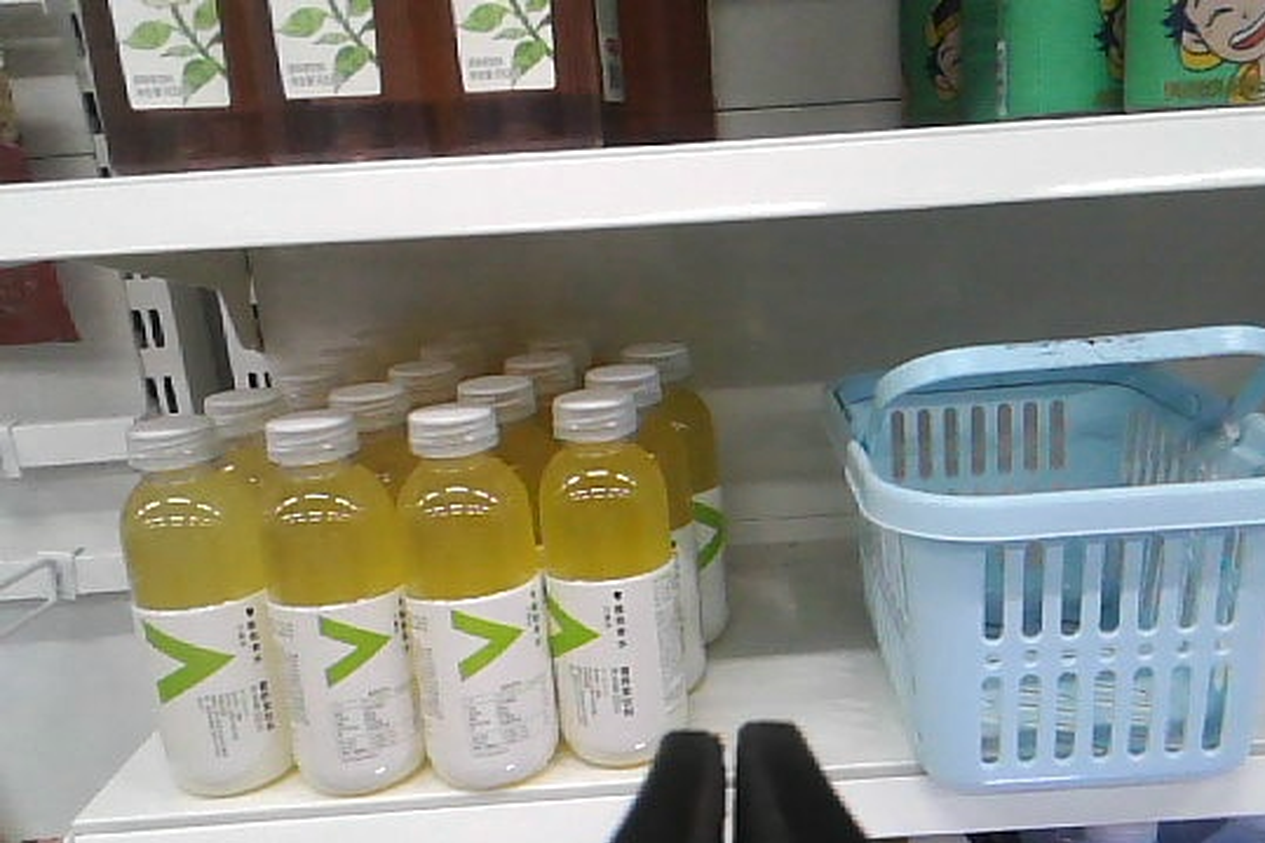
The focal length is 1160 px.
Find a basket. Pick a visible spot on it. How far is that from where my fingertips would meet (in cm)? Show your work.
Where the fingertips would meet: pixel (722, 808), depth ~ 12.0 cm
Basket: pixel (1092, 639), depth ~ 50.1 cm
Forward = object depth - fingertip depth = 50.1 - 12.0 = 38.1 cm
Right of the fingertips ~ 16.0 cm
Down from the fingertips ~ 2.2 cm
Total distance = sqrt(forward**2 + right**2 + down**2) = sqrt(38.1**2 + 16.0**2 + 2.2**2) = 41.4 cm
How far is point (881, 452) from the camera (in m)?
0.557
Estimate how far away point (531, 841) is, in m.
0.565
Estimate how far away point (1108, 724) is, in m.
0.525
